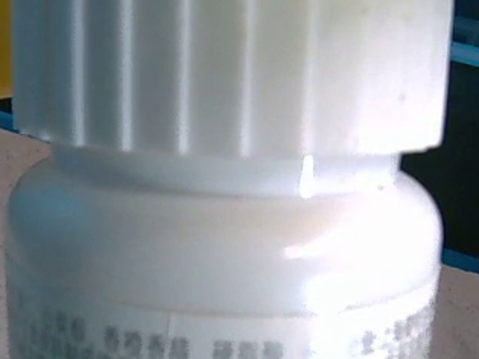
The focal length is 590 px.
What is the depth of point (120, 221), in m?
0.05
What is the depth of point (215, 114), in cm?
4.6
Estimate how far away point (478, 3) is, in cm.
57.4
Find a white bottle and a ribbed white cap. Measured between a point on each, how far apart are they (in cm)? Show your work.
White bottle: pixel (221, 308), depth ≈ 4.6 cm
Ribbed white cap: pixel (228, 41), depth ≈ 4.5 cm
Difference across the image ≈ 2.1 cm
Depth difference = 4.6 − 4.5 = 0.1 cm
Distance = √(difference across the image² + depth difference²) = √(2.1² + 0.1²) = 2.1 cm
